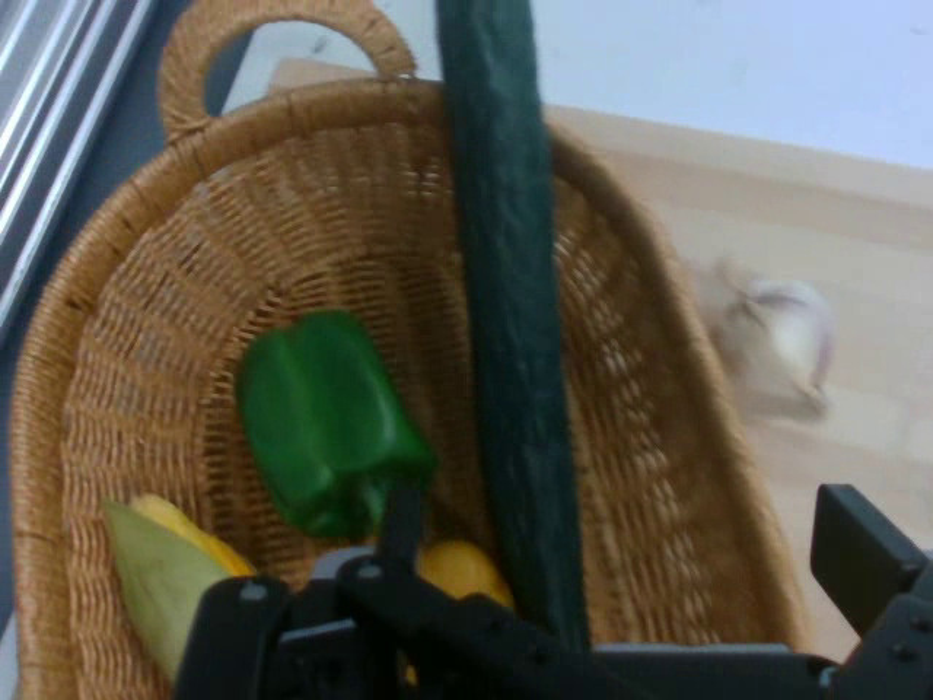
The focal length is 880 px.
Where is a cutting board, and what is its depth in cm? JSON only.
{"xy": [837, 222], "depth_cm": 42.8}
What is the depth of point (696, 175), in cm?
45.1
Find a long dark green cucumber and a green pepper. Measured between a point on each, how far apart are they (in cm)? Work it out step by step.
Long dark green cucumber: at (487, 37), depth ≈ 32.9 cm
Green pepper: at (331, 436), depth ≈ 33.4 cm
Gap in the image plane ≈ 16.0 cm
Depth gap = 33.4 - 32.9 = 0.5 cm
Total distance = sqrt(gap in the image plane^2 + depth gap^2) = sqrt(16.0^2 + 0.5^2) = 16.0 cm
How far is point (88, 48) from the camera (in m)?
0.542
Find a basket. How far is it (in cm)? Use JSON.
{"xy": [299, 203], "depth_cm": 41.0}
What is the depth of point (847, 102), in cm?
47.2
